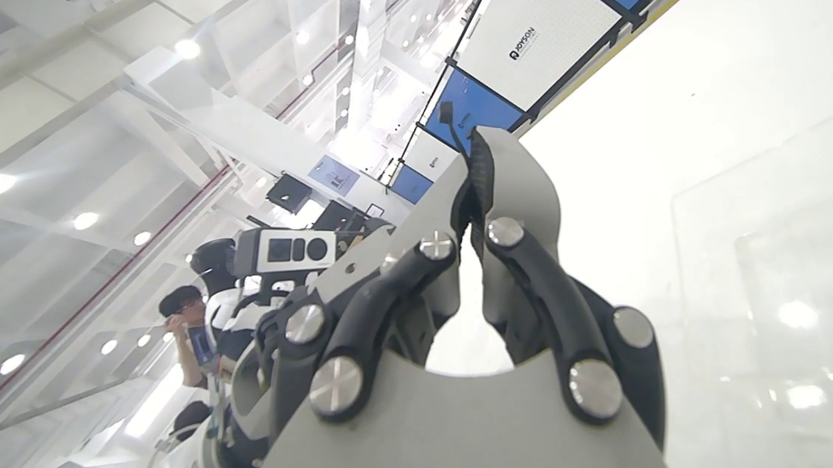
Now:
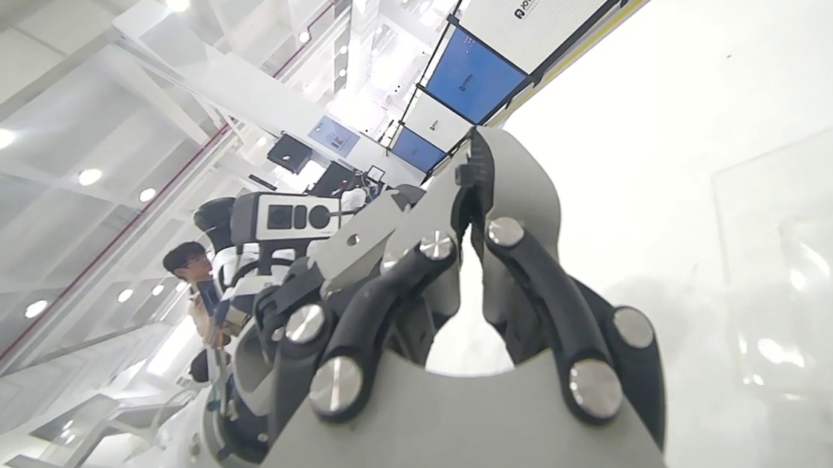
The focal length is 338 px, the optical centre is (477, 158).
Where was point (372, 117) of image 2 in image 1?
[372, 156]
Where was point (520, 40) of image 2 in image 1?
[515, 80]
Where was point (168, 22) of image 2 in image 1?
[177, 68]
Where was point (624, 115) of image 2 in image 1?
[607, 148]
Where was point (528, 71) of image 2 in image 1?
[524, 108]
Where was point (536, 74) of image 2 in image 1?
[532, 111]
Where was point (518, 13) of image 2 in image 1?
[512, 55]
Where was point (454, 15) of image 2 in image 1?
[452, 57]
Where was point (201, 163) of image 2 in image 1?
[199, 204]
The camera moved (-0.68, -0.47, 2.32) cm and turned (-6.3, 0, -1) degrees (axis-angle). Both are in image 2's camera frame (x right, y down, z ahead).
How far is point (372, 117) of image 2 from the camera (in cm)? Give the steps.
Match in image 1: (372, 156)
Lens distortion: small
Without the rotation = (372, 156) rotated by (6.3, 0, 1) degrees = (372, 117)
Disparity in x = 372 - 372 = 0 px, too small to triangulate
Depth by eye ≈ 729.1 cm
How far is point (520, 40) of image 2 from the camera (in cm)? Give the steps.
Match in image 1: (515, 80)
Lens distortion: small
Without the rotation = (515, 80) rotated by (6.3, 0, 1) degrees = (518, 40)
Disparity in x = 518 - 520 = -2 px, too small to triangulate
Depth by eye ≈ 269.5 cm
